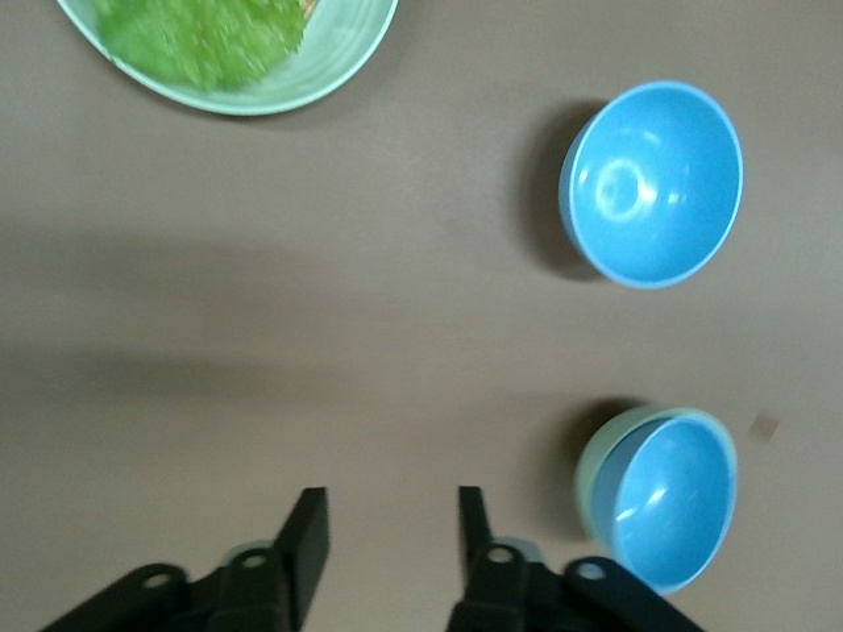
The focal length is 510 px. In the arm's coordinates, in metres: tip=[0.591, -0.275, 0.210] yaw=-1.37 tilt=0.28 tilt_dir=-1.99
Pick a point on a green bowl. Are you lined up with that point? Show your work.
Green bowl: at (344, 32)
Going straight down, the gripper lands at: (342, 337)
Error right in the image: about 0.012 m
Error up in the image: about 0.199 m
Image right, in the arm's axes = (cos(yaw), sin(yaw)) = (cos(-1.37), sin(-1.37)) = (0.199, -0.980)
Image up, in the arm's axes = (-sin(yaw), cos(yaw)) = (0.980, 0.199)
Move = error right * image right + error up * image up = 0.012 * (0.199, -0.980) + 0.199 * (0.980, 0.199) = (0.197, 0.028) m
Target = tip + move = (0.591, -0.275) + (0.197, 0.028) = (0.788, -0.247) m
Length of the move = sqrt(0.197^2 + 0.028^2) = 0.199 m
Lined up (within 0.02 m)? 0.199 >= 0.02, so no
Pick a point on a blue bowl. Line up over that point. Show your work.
Blue bowl: at (665, 486)
Going straight down, the gripper lands at: (342, 337)
Error right in the image: about 0.264 m
Error up in the image: about -0.149 m
Image right, in the arm's axes = (cos(yaw), sin(yaw)) = (cos(-1.37), sin(-1.37)) = (0.199, -0.980)
Image up, in the arm's axes = (-sin(yaw), cos(yaw)) = (0.980, 0.199)
Move = error right * image right + error up * image up = 0.264 * (0.199, -0.980) + (-0.149) * (0.980, 0.199) = (-0.093, -0.288) m
Target = tip + move = (0.591, -0.275) + (-0.093, -0.288) = (0.498, -0.563) m
Length of the move = sqrt((-0.093)^2 + (-0.288)^2) = 0.303 m
Lined up before the move (within 0.02 m)? 0.303 >= 0.02, so no
